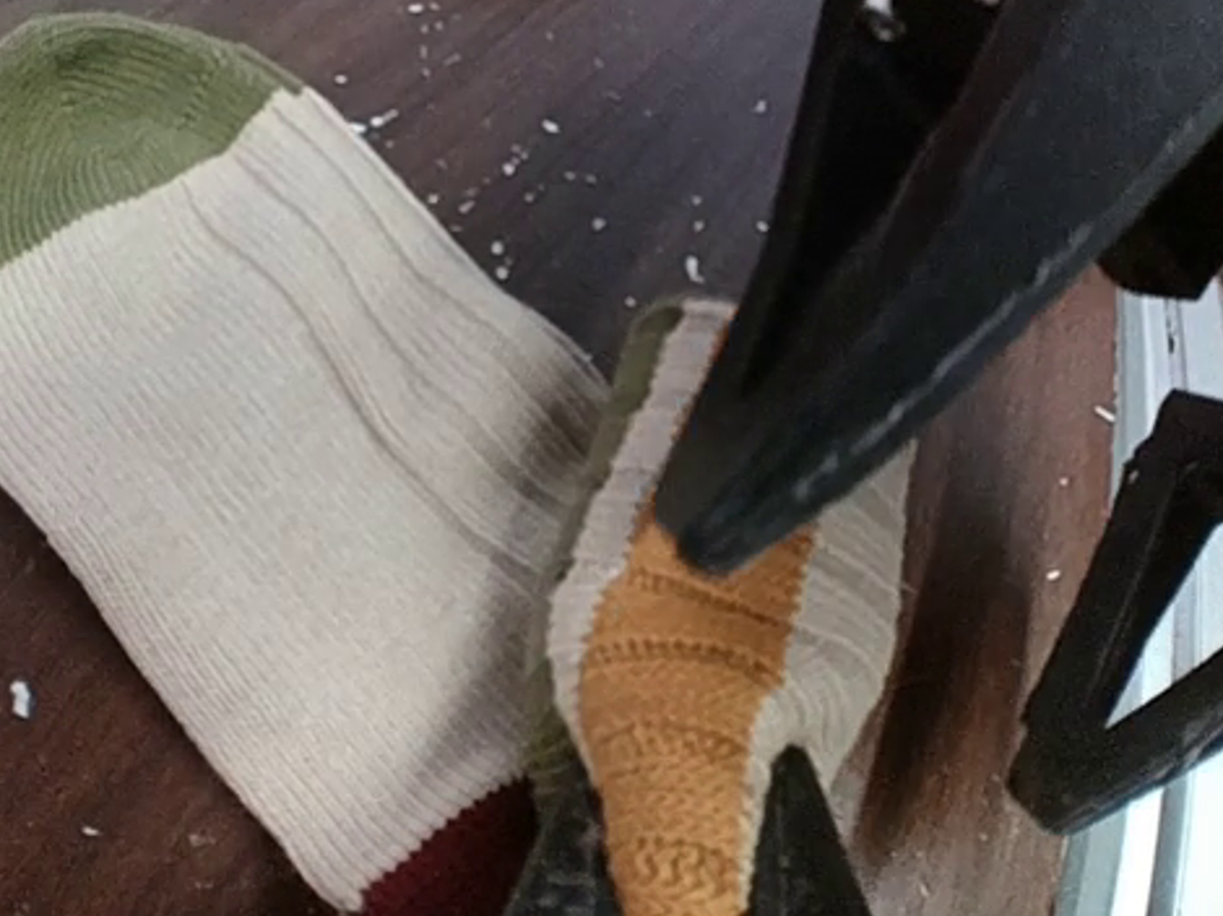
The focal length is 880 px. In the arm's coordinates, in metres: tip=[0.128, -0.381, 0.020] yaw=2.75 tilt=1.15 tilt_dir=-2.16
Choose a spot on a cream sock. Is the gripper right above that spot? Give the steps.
Cream sock: at (217, 396)
Spot straight below the gripper: (686, 786)
Offset right in the picture ≈ -0.068 m
Offset up in the picture ≈ 0.049 m
Picture right, in the arm's axes = (cos(yaw), sin(yaw)) = (cos(2.75), sin(2.75)) = (-0.924, 0.382)
Picture up, in the arm's axes = (-sin(yaw), cos(yaw)) = (-0.382, -0.924)
Move = offset right × picture right + offset up × picture up = -0.068 × (-0.924, 0.382) + 0.049 × (-0.382, -0.924) = (0.044, -0.071) m
New position = tip + move = (0.128, -0.381) + (0.044, -0.071) = (0.172, -0.452) m
Distance to move = √(0.044² + (-0.071)²) = 0.084 m
Lined up (within 0.02 m)? 0.084 ≥ 0.02, so no
